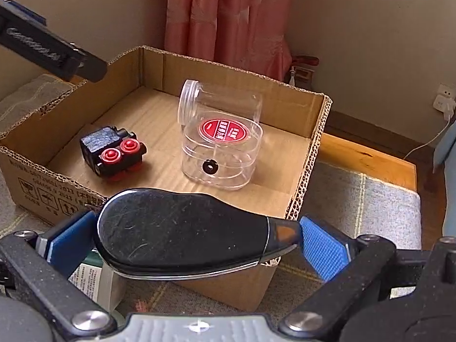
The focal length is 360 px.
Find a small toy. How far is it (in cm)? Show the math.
Pixel: (112, 150)
Opposite edges: (88, 165), (136, 139)
Size in pixels = sqrt((136 - 88)^2 + (165 - 139)^2) = 55 px
Actual size: about 5.4 cm
Depth = focal length * actual size / size in pixels = 360 * 5.4 / 55 = 35.3 cm
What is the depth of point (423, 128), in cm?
126.3
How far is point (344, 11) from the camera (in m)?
1.196
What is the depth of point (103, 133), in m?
0.351
